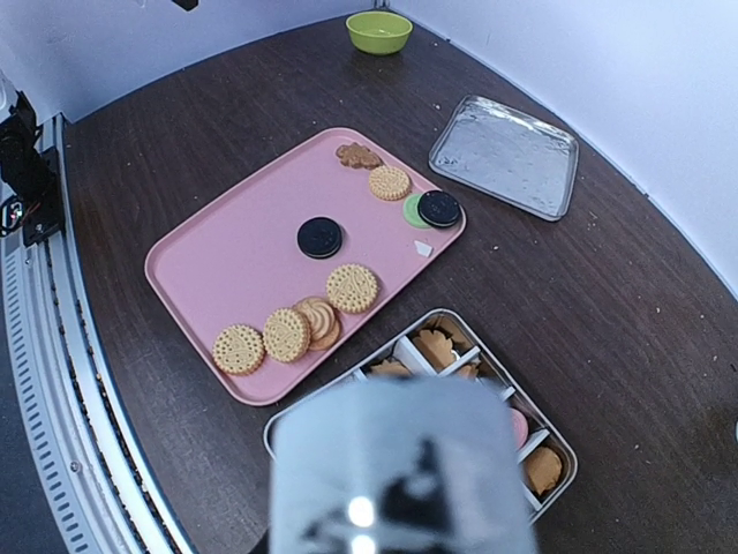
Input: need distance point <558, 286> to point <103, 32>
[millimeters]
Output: 798 millimeters.
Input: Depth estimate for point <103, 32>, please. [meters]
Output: 0.471 meters.
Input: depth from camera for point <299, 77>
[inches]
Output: 22.0 inches.
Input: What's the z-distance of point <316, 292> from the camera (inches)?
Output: 14.8 inches.
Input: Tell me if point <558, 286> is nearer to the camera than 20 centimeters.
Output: No.
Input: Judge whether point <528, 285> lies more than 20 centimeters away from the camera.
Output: Yes.
